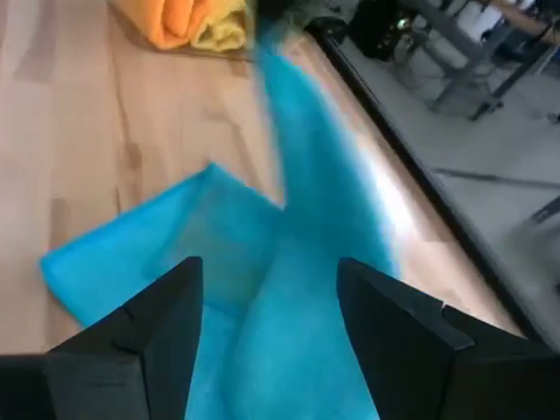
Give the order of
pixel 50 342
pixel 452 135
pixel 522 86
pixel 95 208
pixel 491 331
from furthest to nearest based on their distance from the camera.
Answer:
pixel 522 86, pixel 452 135, pixel 95 208, pixel 50 342, pixel 491 331

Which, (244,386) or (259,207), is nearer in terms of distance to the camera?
(244,386)

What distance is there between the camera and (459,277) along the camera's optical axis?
1.282 feet

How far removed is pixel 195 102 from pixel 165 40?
9.3cm

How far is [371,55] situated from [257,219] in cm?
369.2

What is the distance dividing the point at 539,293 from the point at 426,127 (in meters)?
1.449

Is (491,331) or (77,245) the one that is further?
(77,245)

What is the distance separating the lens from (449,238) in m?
0.430

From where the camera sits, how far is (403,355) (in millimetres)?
76

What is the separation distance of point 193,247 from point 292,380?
0.109 m

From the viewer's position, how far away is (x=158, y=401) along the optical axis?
63 mm

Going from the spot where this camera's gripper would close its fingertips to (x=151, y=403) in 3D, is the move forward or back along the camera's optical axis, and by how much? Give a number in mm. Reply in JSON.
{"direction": "back", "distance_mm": 50}

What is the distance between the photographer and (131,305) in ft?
0.229

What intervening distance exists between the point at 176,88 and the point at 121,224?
0.201 m

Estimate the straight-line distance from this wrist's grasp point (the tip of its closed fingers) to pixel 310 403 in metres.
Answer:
0.156

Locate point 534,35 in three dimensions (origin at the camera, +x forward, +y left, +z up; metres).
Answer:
(3.239, -2.052, 1.412)

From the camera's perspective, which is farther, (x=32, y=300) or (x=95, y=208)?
(x=95, y=208)

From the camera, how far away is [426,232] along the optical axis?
0.417m

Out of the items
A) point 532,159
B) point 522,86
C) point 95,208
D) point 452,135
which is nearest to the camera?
point 95,208

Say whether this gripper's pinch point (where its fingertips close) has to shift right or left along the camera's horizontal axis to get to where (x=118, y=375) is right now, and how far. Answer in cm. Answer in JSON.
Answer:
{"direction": "left", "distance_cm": 2.0}

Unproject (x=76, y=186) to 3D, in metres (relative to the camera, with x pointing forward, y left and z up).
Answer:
(0.260, 0.147, 0.017)

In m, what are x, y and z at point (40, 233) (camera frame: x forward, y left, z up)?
(0.224, 0.151, -0.015)

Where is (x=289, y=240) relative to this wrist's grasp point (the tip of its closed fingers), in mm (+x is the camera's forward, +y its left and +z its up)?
(196, -7, -7)

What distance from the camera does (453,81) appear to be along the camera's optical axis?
11.244ft

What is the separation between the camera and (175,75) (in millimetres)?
410

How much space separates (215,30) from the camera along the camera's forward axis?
1.487 feet

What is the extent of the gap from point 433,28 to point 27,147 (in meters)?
3.826
